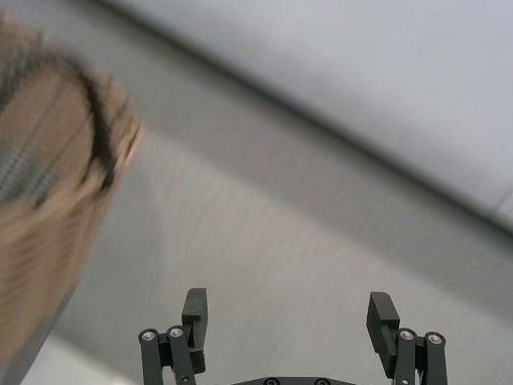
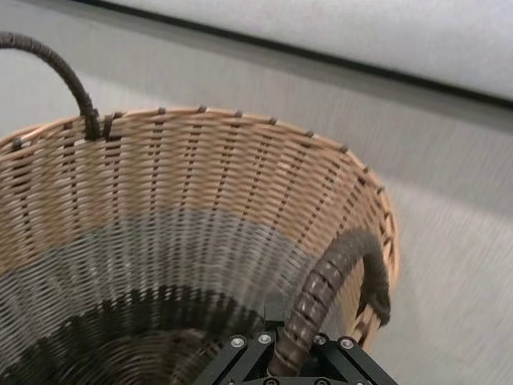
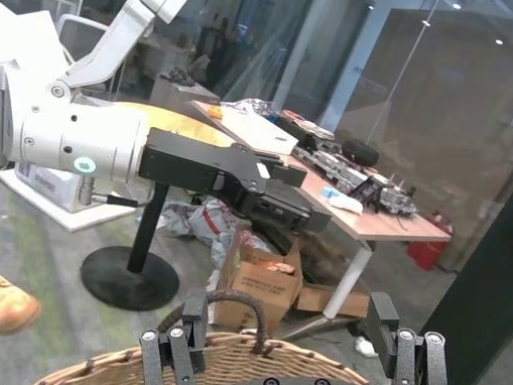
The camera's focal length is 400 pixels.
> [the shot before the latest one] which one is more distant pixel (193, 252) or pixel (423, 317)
Pixel (423, 317).
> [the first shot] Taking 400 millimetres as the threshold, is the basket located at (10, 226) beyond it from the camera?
No.
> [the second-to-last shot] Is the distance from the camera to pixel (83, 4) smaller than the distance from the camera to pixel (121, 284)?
No.
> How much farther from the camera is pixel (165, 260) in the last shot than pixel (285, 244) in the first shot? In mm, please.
1462 millimetres.
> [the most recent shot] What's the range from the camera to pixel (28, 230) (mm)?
1870 millimetres.
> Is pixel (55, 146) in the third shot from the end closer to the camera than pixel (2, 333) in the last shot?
Yes.
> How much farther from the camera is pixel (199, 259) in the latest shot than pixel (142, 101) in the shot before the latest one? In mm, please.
1504 millimetres.
